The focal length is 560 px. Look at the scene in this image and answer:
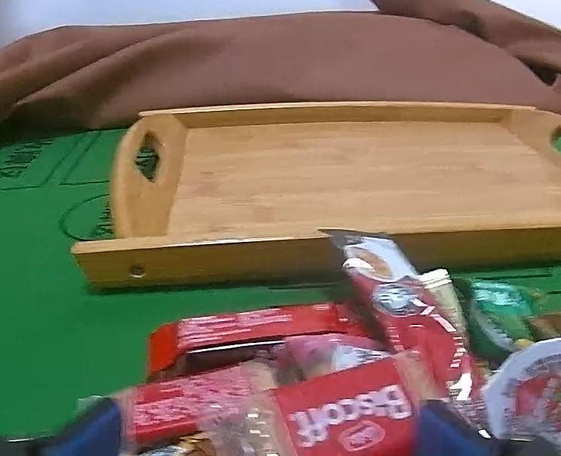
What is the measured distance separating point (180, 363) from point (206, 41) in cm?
40.1

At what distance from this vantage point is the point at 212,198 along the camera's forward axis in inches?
14.18

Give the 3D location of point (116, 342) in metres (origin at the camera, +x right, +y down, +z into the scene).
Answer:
(-0.076, 0.052, 0.246)

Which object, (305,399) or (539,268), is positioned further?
(539,268)

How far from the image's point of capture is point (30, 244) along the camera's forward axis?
0.333 meters

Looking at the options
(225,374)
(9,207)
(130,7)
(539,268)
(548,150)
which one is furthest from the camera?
(130,7)

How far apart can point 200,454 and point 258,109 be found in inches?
14.42

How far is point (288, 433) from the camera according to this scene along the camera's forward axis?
0.159m

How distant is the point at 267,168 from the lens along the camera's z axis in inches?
15.81

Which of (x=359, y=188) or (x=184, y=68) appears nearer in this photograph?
(x=359, y=188)

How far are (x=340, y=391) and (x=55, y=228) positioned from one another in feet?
0.820

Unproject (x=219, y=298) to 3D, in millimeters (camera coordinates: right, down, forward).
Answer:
(-30, 35, 275)

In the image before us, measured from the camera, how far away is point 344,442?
158mm

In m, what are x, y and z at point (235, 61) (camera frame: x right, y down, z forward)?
(-0.044, -0.165, 0.535)

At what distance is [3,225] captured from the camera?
359 millimetres

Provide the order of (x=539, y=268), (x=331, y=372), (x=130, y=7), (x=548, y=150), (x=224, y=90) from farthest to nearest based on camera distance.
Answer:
1. (x=130, y=7)
2. (x=224, y=90)
3. (x=548, y=150)
4. (x=539, y=268)
5. (x=331, y=372)

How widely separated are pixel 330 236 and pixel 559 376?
121mm

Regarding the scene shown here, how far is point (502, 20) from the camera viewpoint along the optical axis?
0.673m

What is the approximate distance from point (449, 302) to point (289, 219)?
0.406ft

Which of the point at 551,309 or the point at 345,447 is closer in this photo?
the point at 345,447

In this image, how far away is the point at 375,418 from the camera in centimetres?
16.4

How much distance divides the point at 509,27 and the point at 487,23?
3.1cm

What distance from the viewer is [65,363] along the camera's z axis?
0.759 ft
